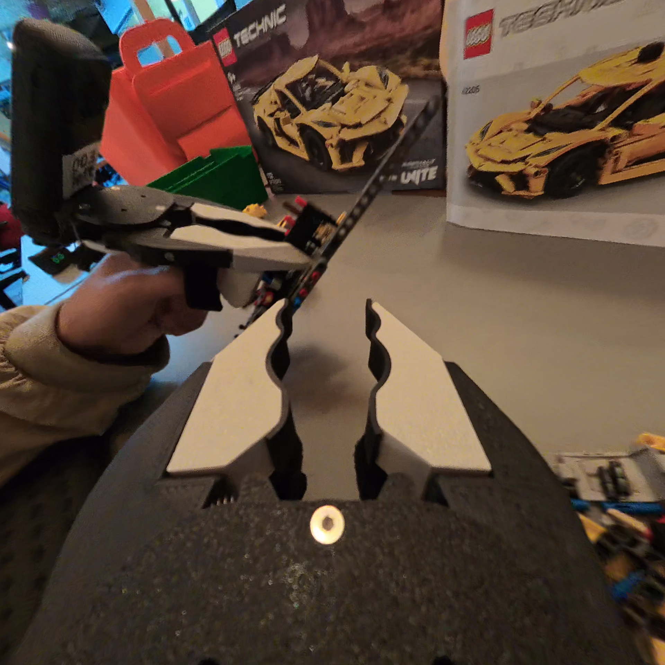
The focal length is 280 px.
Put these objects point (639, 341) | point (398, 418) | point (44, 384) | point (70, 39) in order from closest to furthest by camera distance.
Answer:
point (398, 418) < point (70, 39) < point (639, 341) < point (44, 384)

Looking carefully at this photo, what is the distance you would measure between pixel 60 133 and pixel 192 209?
0.08m

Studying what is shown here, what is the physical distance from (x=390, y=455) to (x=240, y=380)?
49 mm

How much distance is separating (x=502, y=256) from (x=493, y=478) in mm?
288

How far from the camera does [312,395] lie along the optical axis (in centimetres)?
24.5

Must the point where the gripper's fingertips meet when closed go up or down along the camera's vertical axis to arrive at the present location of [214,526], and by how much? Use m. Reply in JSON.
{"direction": "down", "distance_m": 0.050}

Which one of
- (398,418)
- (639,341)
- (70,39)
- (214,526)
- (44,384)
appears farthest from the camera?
(44,384)

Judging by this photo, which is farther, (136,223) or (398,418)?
(136,223)

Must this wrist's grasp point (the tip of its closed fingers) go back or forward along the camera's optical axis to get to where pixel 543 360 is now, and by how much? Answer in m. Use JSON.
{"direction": "forward", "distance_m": 0.051}

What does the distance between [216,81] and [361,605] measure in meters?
0.94

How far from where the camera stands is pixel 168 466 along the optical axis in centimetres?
6.3

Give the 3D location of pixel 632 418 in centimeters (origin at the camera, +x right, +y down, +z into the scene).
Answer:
(17.8, 5.1, 16.5)

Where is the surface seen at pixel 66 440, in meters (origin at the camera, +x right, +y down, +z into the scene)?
(-0.258, 0.105, 0.271)

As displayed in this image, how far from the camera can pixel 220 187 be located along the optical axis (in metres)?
0.54

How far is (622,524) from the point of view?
132mm

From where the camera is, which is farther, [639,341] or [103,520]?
[639,341]

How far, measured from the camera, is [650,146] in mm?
208

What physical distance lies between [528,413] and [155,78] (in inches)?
33.94

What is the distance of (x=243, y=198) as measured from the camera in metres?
0.58

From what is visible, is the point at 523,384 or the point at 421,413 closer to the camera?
the point at 421,413

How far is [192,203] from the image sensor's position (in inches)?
9.04

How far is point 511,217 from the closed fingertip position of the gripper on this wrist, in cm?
26.2

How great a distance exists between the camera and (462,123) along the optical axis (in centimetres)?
27.4

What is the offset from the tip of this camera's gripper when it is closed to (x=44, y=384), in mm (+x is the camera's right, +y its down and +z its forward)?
(-233, 58, 75)

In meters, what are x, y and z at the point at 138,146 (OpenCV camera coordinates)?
(-0.462, -0.442, 0.663)

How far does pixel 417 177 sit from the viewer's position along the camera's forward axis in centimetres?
41.7

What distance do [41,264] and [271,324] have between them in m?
0.94
